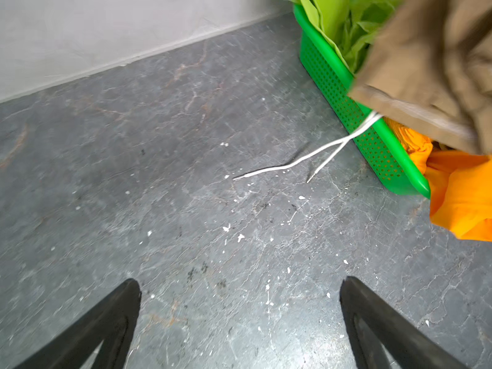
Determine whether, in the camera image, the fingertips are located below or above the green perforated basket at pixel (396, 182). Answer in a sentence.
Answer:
The fingertips appear below the green perforated basket at pixel (396, 182) in the camera image.
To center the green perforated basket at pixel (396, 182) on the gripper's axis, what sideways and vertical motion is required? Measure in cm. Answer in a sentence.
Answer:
Move 22.4cm right and 5.2cm down.
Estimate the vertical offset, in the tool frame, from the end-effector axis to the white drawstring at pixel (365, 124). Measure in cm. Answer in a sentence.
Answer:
Jog 2.6cm up.
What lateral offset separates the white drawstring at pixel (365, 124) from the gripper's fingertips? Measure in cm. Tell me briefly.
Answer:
Approximately 15.8cm right.
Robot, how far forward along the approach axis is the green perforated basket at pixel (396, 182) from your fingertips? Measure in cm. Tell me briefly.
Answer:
The green perforated basket: 19.6cm.
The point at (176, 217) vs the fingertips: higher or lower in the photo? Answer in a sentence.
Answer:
In the photo, the point at (176, 217) appears higher than the fingertips.
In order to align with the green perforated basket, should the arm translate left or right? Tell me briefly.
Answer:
Going by the photo, right.
